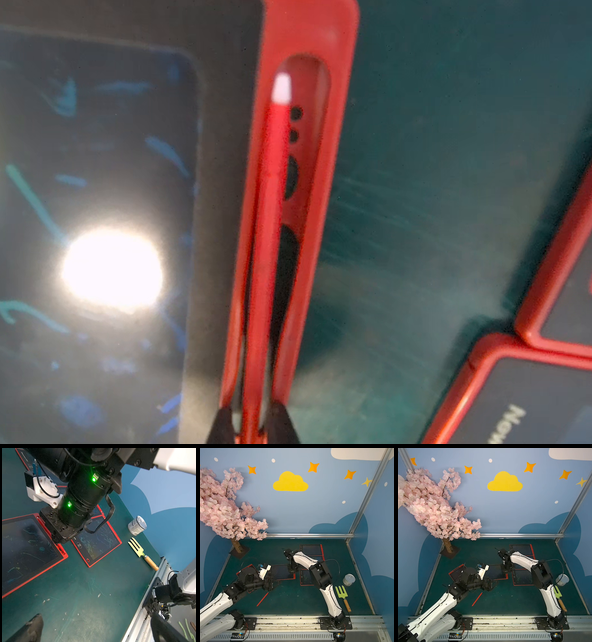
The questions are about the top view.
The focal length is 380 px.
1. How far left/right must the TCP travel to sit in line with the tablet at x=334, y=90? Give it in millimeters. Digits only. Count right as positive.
+11
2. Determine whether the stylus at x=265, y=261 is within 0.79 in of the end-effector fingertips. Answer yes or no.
no
